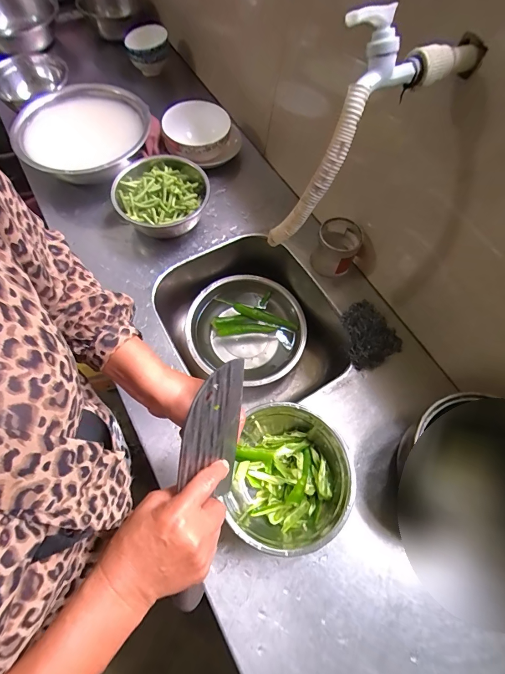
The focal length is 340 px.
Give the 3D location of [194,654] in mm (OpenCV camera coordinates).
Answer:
(-173, 940, 1025)

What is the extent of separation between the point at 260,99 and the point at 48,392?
87.5 centimetres

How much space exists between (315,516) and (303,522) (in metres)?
0.02

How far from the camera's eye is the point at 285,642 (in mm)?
464

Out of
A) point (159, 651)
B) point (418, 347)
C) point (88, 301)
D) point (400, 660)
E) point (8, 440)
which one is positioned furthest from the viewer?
point (159, 651)

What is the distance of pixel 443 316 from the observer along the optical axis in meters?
0.63

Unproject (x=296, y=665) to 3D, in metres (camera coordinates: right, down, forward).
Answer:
(0.057, 0.428, 0.454)

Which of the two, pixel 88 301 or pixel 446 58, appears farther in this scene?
pixel 446 58

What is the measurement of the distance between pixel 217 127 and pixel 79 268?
59.6 cm

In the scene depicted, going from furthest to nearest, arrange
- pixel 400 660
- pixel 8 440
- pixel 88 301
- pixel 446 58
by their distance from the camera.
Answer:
pixel 400 660, pixel 446 58, pixel 88 301, pixel 8 440

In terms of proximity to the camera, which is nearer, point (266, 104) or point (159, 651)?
point (266, 104)

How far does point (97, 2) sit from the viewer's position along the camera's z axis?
99.1 cm

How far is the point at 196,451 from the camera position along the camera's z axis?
13.47 inches

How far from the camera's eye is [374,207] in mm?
975

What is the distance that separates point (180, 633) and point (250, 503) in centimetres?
85.6

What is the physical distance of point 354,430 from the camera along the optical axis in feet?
1.93

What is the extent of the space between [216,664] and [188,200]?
4.225ft

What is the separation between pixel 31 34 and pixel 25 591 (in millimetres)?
1400

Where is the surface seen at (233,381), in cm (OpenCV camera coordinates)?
(-2.1, 5.0, 38.4)

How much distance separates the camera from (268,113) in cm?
80.4

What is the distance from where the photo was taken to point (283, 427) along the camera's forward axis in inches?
22.36

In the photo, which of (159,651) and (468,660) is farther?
(159,651)

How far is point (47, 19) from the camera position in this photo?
0.99 metres
